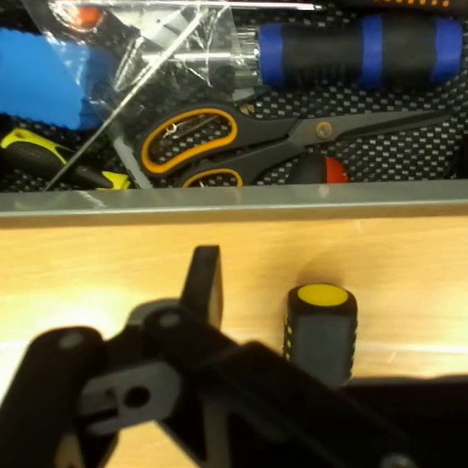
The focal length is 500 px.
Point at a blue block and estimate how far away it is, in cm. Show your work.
Location: (38, 91)
Opposite edges: (33, 120), (50, 42)
Size in pixels = √((50 - 33)² + (120 - 42)²) = 80 px
True size ≈ 5.4 cm
Distance = focal length × true size / size in pixels = 500 × 5.4 / 80 = 33.8 cm
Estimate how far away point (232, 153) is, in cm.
38.5
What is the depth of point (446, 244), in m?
0.251
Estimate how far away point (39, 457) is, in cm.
7.5
